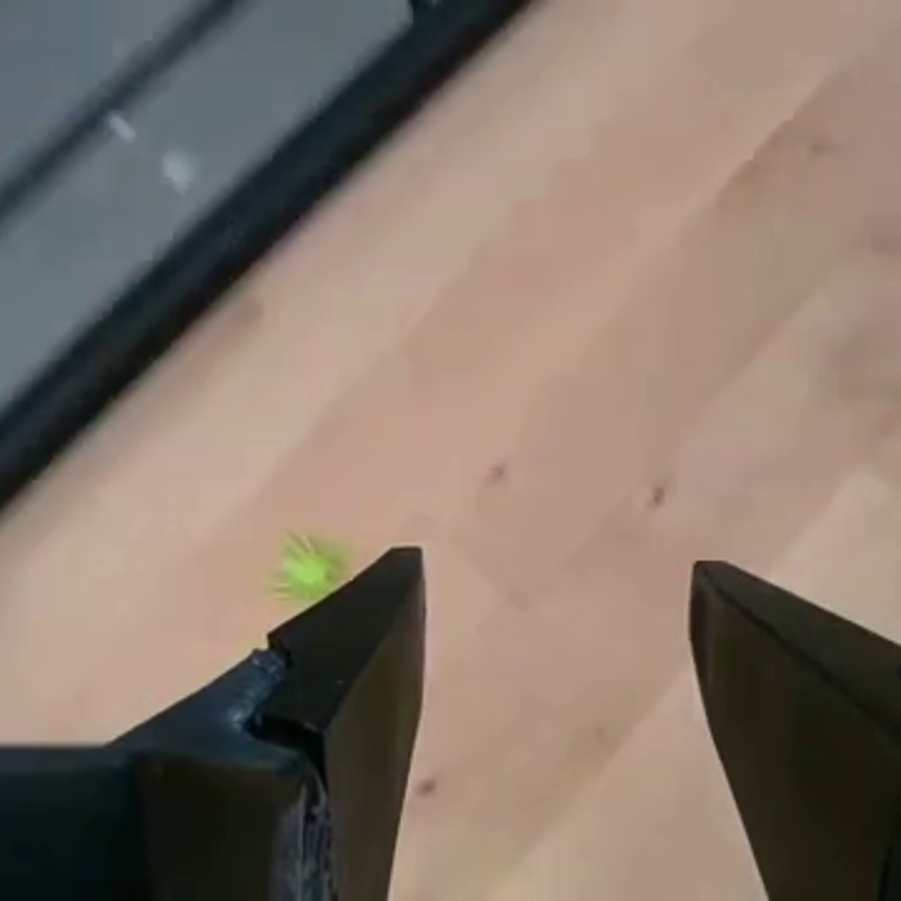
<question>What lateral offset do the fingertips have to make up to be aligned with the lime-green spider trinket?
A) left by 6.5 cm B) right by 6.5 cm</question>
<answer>A)</answer>
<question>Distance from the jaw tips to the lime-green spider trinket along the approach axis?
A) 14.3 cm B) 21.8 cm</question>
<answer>A)</answer>
